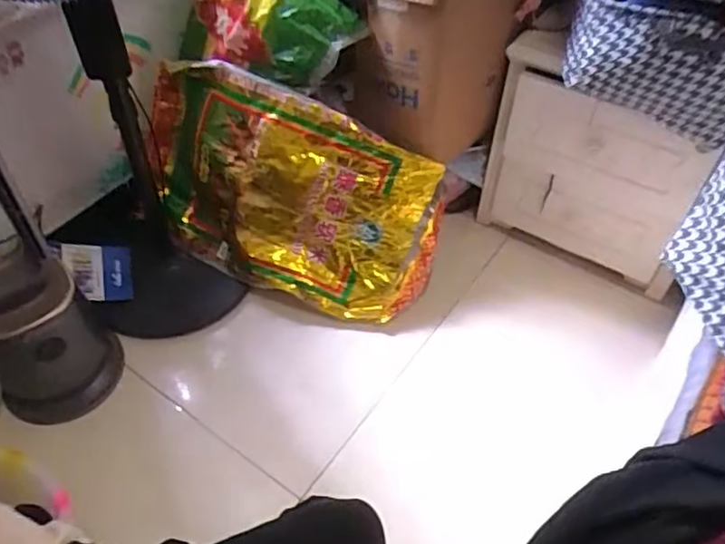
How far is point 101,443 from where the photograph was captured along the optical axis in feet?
4.178

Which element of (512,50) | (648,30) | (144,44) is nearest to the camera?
(648,30)

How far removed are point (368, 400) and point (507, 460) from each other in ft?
1.026

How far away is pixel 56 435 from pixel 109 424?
108mm

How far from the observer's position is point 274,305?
1.411m

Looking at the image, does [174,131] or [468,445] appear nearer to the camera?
[468,445]

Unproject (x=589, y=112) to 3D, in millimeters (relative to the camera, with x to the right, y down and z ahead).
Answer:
(421, -296, 1197)

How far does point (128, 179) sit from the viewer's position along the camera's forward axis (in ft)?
4.686

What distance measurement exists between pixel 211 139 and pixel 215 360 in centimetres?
49.8

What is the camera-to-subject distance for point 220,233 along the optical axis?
4.773 ft

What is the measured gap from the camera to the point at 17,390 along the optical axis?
114.4 centimetres

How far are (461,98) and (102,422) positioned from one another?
3.557 feet

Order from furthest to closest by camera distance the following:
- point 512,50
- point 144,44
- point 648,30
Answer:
1. point 144,44
2. point 512,50
3. point 648,30

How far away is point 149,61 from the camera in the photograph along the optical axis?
142.7cm

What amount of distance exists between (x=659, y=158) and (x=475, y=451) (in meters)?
0.682

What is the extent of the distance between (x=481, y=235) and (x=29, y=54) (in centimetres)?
107.4

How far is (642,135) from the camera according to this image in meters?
1.194

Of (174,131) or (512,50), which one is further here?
(174,131)

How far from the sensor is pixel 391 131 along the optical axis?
1.686 meters

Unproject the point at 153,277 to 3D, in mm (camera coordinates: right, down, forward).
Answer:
(-495, 14, 1459)

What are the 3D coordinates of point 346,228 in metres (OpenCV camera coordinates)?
(-0.036, -0.097, 1.382)

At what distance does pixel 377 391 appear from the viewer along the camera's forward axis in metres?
1.340

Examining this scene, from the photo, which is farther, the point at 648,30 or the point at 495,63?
the point at 495,63
